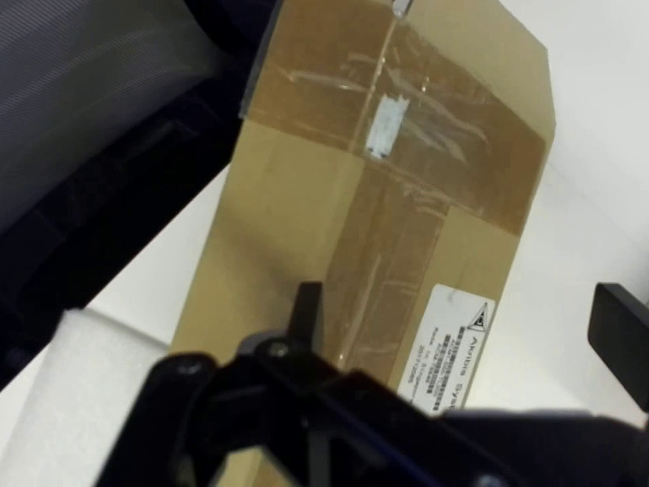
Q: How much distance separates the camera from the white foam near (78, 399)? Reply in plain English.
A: The white foam near (78, 399) appears at a camera distance of 0.326 m.
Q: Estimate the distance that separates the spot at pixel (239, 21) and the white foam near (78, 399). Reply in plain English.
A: From the spot at pixel (239, 21) to the white foam near (78, 399) it is 0.334 m.
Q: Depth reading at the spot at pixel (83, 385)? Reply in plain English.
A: The z-distance from the camera to the spot at pixel (83, 385) is 0.325 m.
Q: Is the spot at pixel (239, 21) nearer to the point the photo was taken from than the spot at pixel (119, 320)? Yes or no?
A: no
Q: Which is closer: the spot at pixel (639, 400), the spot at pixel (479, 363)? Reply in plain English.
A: Comparing the spot at pixel (639, 400) and the spot at pixel (479, 363), the smaller distance from the camera belongs to the spot at pixel (639, 400).
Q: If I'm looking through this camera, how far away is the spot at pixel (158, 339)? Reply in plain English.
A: The camera's distance to the spot at pixel (158, 339) comes out to 0.318 m.
